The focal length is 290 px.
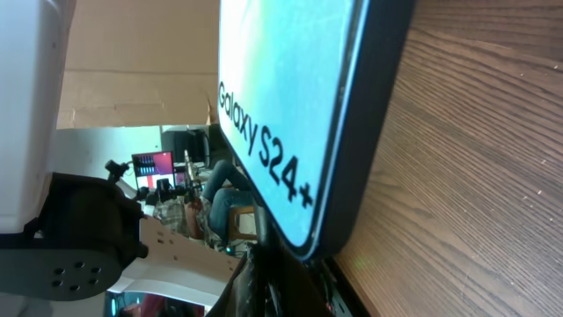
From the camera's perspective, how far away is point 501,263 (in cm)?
23.6

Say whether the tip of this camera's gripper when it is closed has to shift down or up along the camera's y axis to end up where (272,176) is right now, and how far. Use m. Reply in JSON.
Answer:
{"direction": "up", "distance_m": 0.030}

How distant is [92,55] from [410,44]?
0.686 meters

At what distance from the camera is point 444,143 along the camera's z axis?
0.896 feet

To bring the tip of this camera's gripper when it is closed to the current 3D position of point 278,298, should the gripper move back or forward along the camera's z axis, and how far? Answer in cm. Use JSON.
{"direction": "back", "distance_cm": 1.9}

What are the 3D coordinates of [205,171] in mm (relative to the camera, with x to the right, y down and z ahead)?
(-674, 131, 2611)

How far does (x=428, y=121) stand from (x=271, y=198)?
0.896 feet

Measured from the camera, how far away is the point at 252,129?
74 millimetres

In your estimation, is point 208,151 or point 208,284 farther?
point 208,151

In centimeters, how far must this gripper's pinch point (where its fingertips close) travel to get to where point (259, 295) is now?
3.1

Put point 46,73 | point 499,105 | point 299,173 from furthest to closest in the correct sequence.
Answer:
point 499,105
point 46,73
point 299,173

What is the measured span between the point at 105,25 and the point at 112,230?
0.600m

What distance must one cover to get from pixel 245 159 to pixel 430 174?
0.881 feet

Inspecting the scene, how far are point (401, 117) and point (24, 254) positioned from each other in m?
0.352

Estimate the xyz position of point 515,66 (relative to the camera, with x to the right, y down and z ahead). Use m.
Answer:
(0.179, -0.068, 0.214)

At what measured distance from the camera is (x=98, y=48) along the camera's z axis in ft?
2.160

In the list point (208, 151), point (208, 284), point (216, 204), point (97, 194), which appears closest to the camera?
point (97, 194)

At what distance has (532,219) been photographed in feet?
0.699

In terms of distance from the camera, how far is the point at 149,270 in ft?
0.855

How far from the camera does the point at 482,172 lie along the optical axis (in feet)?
0.800

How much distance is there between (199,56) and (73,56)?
0.919 ft

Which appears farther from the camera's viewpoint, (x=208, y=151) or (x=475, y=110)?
(x=208, y=151)

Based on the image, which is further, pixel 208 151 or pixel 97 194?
pixel 208 151

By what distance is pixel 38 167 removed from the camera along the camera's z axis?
181 mm

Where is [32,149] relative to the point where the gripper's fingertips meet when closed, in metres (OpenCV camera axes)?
(-0.148, -0.039, 0.075)

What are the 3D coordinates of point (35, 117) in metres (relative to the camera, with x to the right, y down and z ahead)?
(-0.141, -0.023, 0.164)

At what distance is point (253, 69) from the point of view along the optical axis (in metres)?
0.071
